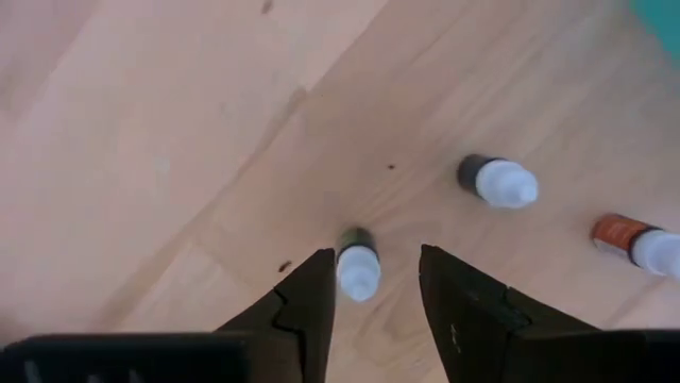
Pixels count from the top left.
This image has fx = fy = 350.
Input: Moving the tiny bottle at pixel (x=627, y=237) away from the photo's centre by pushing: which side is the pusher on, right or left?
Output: Left.
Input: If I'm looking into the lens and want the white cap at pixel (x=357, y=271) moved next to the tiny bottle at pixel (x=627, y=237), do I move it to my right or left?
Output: Left.
